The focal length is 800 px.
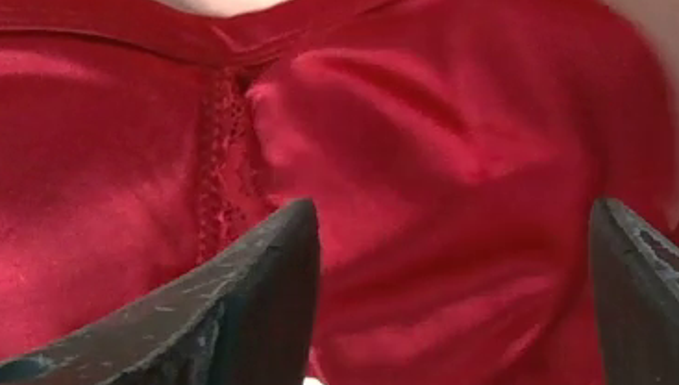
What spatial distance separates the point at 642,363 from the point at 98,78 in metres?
0.17

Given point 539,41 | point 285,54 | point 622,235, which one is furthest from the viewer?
point 285,54

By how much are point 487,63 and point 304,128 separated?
0.05m

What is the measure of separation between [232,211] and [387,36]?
0.211 ft

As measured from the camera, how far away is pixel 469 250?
0.621ft

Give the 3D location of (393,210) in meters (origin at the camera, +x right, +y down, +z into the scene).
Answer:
(0.013, 0.004, 0.195)

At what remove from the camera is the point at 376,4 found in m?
0.21

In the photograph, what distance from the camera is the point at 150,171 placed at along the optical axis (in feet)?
0.75

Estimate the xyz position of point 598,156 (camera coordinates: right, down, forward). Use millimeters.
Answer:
(62, -8, 185)

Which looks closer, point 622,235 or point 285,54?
point 622,235

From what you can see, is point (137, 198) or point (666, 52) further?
point (137, 198)

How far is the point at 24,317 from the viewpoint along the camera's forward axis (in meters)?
0.23

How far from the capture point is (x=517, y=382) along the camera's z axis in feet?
0.62

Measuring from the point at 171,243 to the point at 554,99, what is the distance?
11.0cm

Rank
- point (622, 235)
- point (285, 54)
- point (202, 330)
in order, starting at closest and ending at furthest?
point (202, 330) < point (622, 235) < point (285, 54)

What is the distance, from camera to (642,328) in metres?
0.11

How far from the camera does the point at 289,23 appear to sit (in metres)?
0.22

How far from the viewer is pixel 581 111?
18.4 cm

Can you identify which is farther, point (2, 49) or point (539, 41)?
point (2, 49)

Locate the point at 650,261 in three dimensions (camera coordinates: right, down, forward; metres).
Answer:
(0.043, 0.010, 0.106)

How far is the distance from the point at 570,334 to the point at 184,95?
121 mm

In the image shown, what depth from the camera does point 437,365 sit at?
7.52 inches
